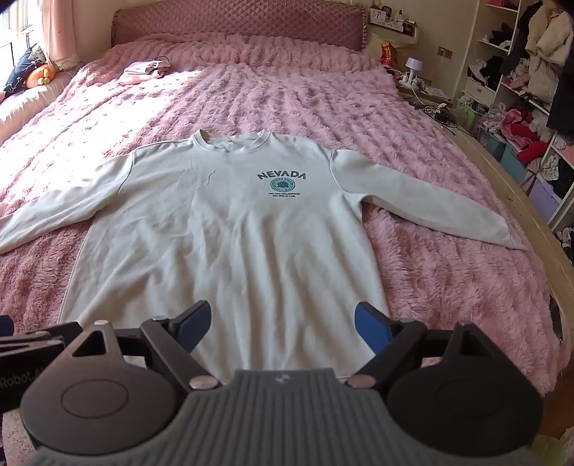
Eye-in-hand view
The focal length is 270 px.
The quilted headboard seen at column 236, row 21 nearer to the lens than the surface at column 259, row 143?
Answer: no
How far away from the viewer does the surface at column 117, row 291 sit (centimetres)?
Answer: ~33.8cm
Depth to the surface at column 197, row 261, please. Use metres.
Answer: ~0.390m
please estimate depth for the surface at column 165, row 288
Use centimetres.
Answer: ~35.7cm
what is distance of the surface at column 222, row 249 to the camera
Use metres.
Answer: ~0.413m
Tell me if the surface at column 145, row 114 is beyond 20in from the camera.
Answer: yes
